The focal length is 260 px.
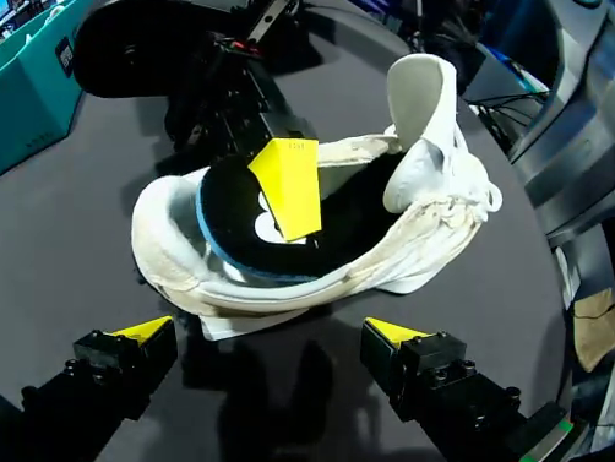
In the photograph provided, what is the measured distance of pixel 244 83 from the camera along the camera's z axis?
99 mm

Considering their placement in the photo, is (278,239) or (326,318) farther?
(326,318)

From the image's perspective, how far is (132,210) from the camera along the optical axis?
0.19 meters

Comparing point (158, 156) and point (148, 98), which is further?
point (148, 98)

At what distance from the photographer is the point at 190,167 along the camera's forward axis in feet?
0.69

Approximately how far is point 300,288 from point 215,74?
0.346 ft

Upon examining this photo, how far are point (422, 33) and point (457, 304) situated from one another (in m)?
1.69

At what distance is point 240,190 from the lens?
101mm

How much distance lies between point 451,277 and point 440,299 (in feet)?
0.08

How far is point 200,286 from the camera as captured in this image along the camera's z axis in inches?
3.61

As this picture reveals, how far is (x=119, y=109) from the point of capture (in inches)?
8.94

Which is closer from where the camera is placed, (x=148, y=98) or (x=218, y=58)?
(x=218, y=58)

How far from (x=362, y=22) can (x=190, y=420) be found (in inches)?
27.00

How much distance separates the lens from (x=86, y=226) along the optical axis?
0.17 m

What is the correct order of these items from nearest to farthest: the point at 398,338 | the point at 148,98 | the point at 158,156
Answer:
1. the point at 398,338
2. the point at 158,156
3. the point at 148,98

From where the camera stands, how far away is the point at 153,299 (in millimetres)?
164

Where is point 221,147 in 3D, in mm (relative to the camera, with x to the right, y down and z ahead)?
(-41, -40, 115)

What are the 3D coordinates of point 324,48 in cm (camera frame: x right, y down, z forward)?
(3.3, -28.4, 33.2)

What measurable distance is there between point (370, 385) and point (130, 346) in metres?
0.17

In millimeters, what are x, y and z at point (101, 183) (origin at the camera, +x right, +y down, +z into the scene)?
(-198, -47, 189)

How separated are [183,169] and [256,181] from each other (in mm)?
143

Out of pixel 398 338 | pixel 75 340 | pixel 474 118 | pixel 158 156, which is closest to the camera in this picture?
pixel 398 338

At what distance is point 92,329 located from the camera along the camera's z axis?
14.2 cm
